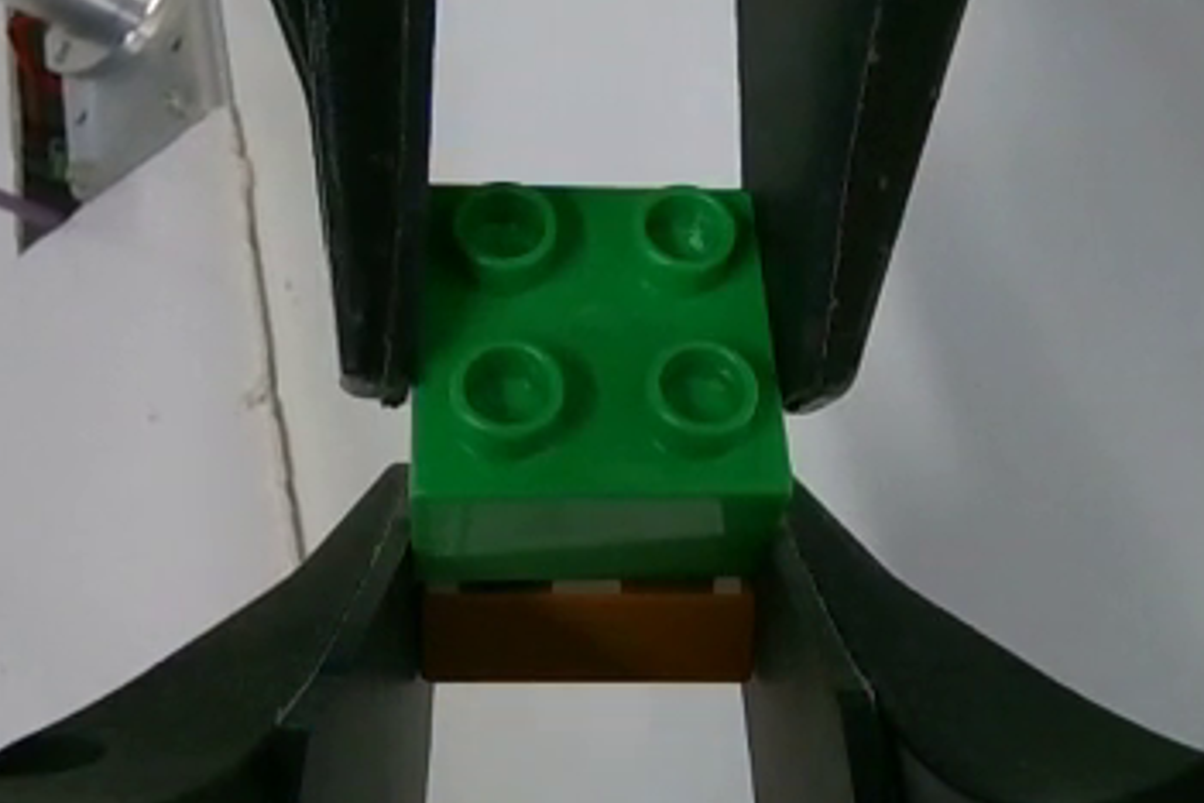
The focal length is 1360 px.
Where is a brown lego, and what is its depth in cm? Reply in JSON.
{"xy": [526, 633], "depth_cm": 12.0}
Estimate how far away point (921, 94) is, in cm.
10.4
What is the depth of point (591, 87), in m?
0.42
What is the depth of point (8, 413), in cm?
54.4
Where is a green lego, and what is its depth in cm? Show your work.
Pixel: (602, 437)
Edges: (601, 190), (601, 578)
Size in the image = 578 - 190 = 388 px
Real size ≈ 3.4 cm
Distance = focal length · real size / size in the image = 1360 · 3.4 / 388 = 11.9 cm
